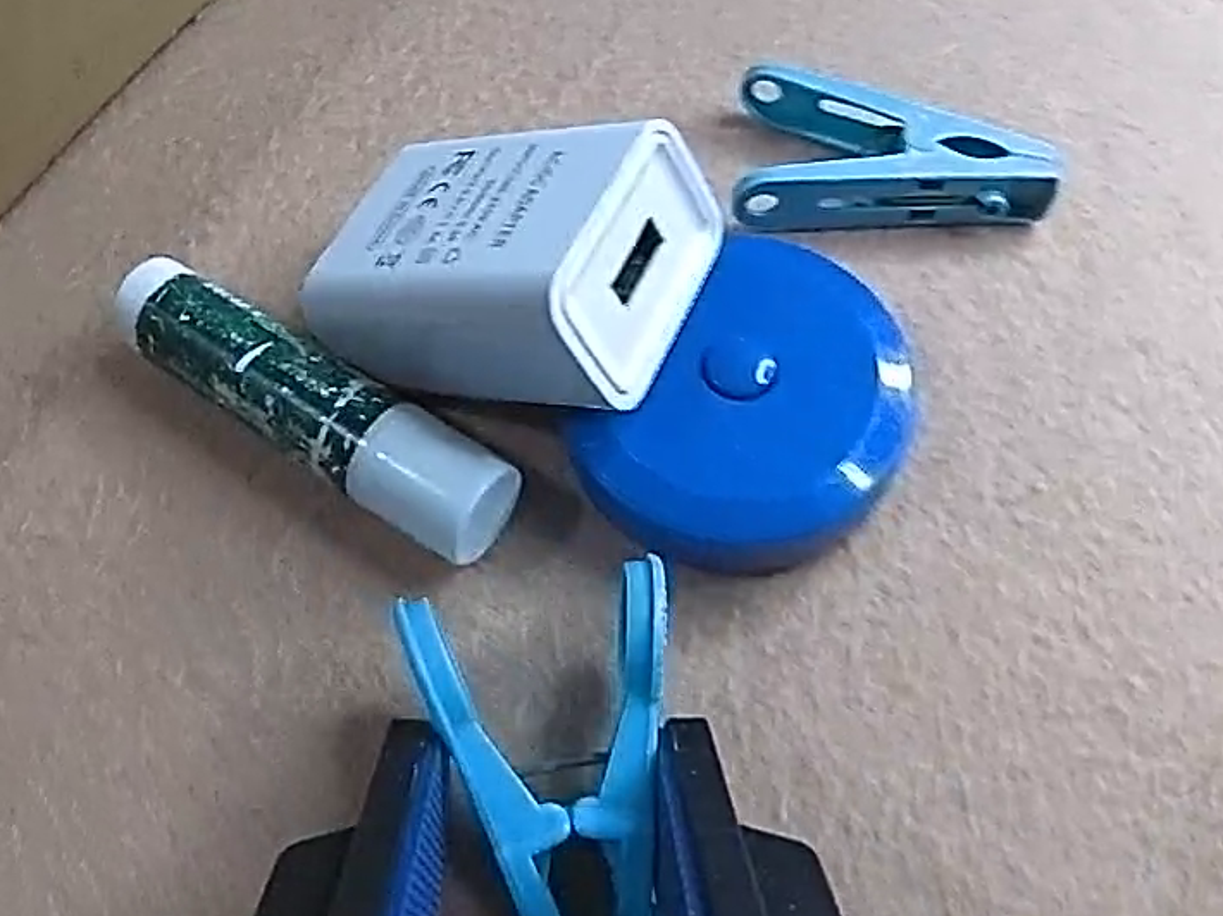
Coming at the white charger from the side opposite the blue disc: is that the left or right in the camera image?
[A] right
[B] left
B
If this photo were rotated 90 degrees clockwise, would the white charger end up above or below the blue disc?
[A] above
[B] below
A
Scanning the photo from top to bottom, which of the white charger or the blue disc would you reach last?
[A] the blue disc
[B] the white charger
A
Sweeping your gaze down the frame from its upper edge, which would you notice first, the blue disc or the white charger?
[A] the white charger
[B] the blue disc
A
